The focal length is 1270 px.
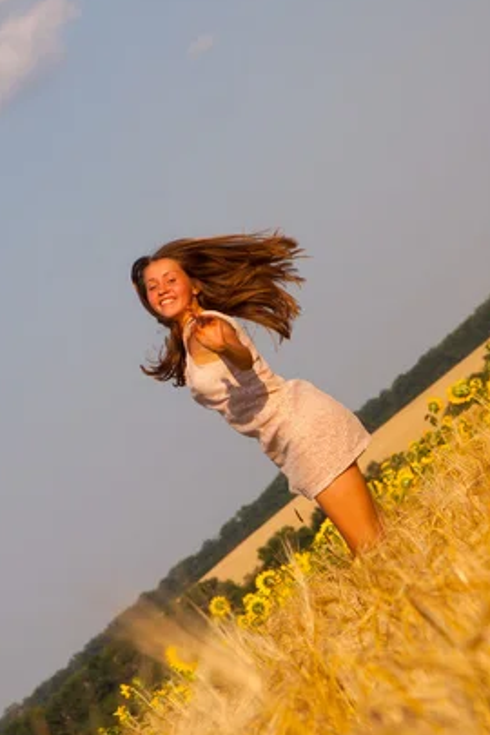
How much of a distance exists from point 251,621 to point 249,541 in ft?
163

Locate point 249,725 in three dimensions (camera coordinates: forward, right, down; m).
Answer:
(1.98, 0.01, 0.55)

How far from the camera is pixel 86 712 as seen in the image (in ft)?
72.6

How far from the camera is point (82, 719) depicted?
21.7 m

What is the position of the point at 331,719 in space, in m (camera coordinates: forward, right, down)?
(2.05, 0.14, 0.56)

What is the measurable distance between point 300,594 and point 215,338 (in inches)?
153

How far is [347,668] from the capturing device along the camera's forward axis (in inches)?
84.5

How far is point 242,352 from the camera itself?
6695mm

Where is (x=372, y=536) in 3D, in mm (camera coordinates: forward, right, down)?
(6634, 661, 872)

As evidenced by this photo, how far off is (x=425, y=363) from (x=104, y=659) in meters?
49.5

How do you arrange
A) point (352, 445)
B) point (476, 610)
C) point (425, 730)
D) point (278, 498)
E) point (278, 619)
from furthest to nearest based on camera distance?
point (278, 498) > point (352, 445) > point (278, 619) > point (476, 610) > point (425, 730)

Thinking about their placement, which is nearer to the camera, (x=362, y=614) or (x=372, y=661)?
(x=372, y=661)

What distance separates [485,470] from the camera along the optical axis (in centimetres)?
377

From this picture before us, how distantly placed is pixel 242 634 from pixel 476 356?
5086 centimetres

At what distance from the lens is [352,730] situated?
1.92 m

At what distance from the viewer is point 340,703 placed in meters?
2.12

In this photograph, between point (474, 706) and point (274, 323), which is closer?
point (474, 706)

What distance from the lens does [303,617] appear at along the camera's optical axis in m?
2.60

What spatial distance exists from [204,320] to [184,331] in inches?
15.6

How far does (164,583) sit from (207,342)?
2513 mm

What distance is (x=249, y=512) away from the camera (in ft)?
219

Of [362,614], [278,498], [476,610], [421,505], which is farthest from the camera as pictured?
[278,498]

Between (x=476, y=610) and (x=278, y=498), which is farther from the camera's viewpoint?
(x=278, y=498)
